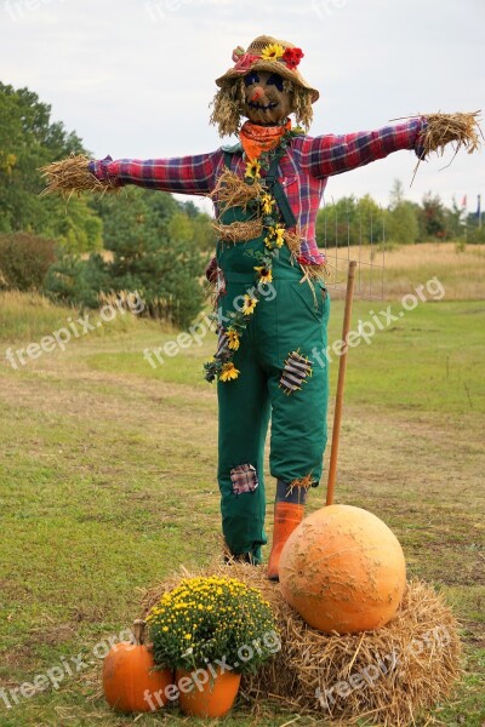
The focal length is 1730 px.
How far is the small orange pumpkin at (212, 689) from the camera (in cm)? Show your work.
Endpoints: (176, 682), (240, 682)
Real size: about 21.4 cm
Apparent size = 240 - 176 = 64 px
Depth = focal length * real size / apparent size = 1730 * 21.4 / 64 = 578.5 cm
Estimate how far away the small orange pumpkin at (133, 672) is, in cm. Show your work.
Endpoints: (136, 620), (136, 713)
Real size: about 31.5 cm
Apparent size = 713 - 620 = 93 px
Depth = focal length * real size / apparent size = 1730 * 31.5 / 93 = 586.0 cm
